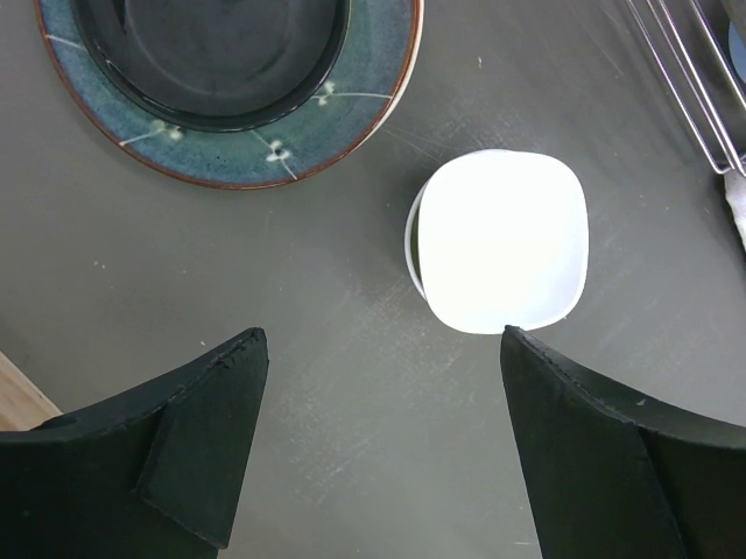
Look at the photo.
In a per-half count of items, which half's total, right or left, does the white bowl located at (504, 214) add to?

right

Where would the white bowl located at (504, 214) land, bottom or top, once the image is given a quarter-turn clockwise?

bottom

